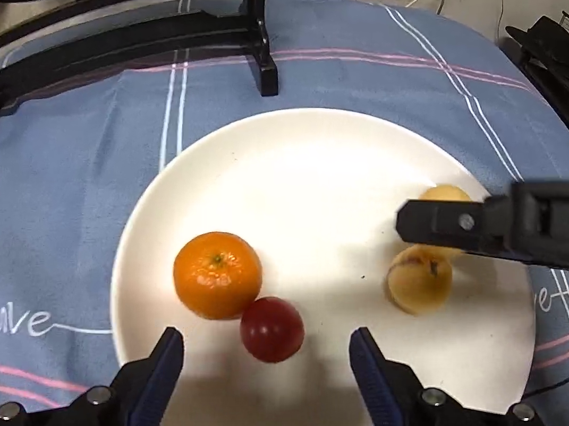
**Question:** Determine the distance from the cloth near (26, 230) to the black wooden stand near (106, 44). Answer in mm. No need to be exact. Answer in a sentence.
**Answer:** They're about 205 mm apart.

**Question:** Can you estimate how wide the red fruit actually is in mm? No need to be exact. Tell me briefly.
**Answer:** About 32 mm across.

**Question:** Which sits in front relative to the camera, the white plate or the red fruit? Answer in a sentence.
**Answer:** The red fruit is nearer the lens.

**Question:** The mandarin — depth in mm? No need to be exact. Tell me briefly.
**Answer:** 151 mm.

**Question:** Find the distance between the cloth and the camera. Answer in mm. No need to be exact. Answer in a sentence.
**Answer:** It's about 203 mm away.

